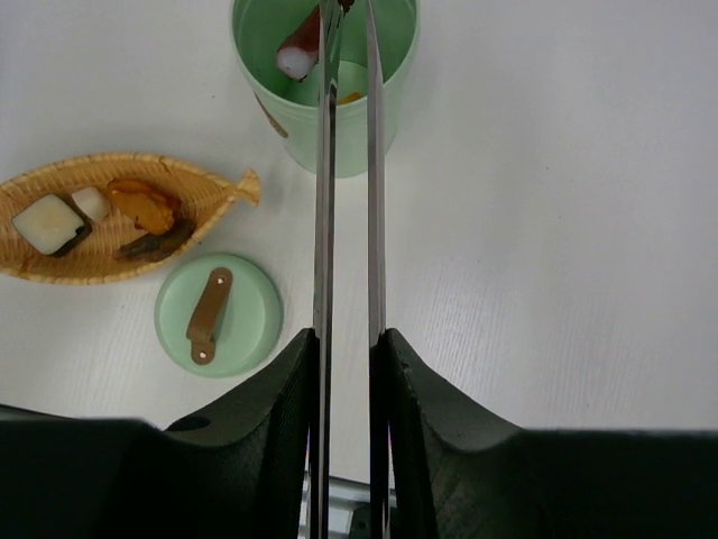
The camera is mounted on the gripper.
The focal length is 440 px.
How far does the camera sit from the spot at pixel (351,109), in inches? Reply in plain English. About 10 inches.
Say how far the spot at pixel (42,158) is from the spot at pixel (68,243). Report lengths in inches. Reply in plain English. About 4 inches apart.
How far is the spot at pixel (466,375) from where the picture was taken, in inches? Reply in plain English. It's about 15 inches away.
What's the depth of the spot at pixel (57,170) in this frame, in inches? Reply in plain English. Depth: 14 inches.
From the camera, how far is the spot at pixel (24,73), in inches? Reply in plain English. About 15 inches from the camera.
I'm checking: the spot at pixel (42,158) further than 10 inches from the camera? Yes
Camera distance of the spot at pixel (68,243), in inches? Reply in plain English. I'd estimate 14 inches.
